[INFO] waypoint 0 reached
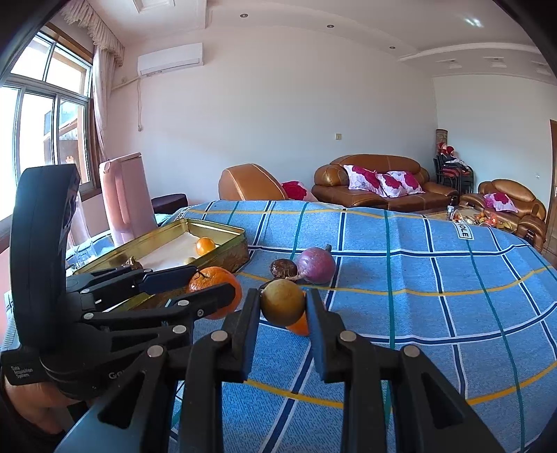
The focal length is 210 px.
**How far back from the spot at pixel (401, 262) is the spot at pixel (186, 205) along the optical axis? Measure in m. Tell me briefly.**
Depth difference is 1.72 meters.

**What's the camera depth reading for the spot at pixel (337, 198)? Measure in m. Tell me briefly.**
It's 2.19 meters away.

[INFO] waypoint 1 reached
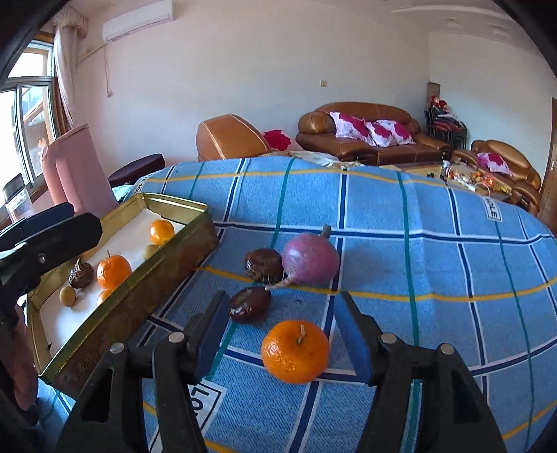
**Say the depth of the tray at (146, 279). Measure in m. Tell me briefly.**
It's roughly 0.17 meters from the lens.

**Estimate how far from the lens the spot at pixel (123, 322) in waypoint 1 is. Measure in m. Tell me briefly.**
I'd say 0.15 meters.

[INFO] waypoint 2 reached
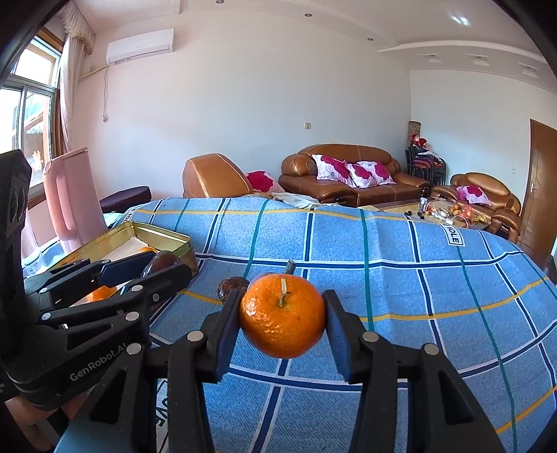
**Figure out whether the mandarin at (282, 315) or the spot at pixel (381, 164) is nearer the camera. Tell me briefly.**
The mandarin at (282, 315) is closer.

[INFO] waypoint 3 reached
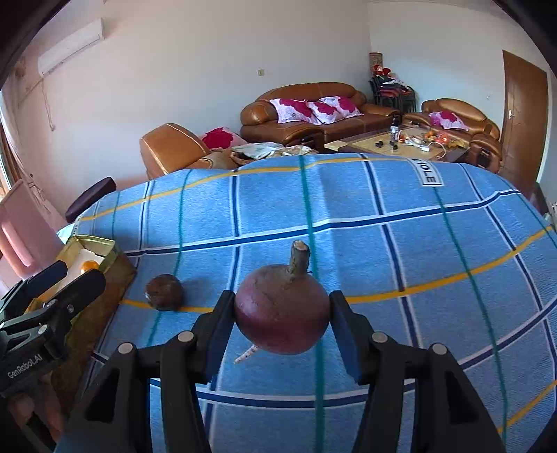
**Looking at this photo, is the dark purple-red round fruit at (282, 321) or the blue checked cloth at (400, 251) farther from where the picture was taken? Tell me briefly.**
My answer is the blue checked cloth.

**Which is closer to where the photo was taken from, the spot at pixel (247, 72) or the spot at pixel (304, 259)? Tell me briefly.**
the spot at pixel (304, 259)

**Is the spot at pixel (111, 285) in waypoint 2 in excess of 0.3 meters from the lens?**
no

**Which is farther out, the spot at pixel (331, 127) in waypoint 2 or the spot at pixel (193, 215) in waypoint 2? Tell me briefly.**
It's the spot at pixel (331, 127) in waypoint 2.

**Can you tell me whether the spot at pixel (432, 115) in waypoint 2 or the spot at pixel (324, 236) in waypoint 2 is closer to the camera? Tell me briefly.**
The spot at pixel (324, 236) in waypoint 2, it seems.

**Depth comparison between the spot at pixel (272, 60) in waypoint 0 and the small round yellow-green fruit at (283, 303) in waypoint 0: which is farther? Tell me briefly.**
The spot at pixel (272, 60) in waypoint 0 is deeper.

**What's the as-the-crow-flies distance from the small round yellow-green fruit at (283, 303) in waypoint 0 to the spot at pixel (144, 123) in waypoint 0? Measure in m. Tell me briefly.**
About 2.76 meters apart.

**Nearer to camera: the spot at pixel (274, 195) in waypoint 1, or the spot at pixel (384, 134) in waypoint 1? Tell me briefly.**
The spot at pixel (274, 195) in waypoint 1, I think.

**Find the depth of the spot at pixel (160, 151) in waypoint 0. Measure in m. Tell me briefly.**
I'd say 2.06 meters.

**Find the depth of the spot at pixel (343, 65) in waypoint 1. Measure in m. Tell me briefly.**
That's 2.03 meters.

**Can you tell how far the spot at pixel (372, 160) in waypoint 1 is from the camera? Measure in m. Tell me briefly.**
1.87 meters, roughly.

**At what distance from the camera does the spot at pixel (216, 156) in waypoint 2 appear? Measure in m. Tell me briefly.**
Roughly 1.35 meters.

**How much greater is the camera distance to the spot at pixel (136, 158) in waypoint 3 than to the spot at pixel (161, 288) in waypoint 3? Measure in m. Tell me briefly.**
Approximately 1.64 meters.

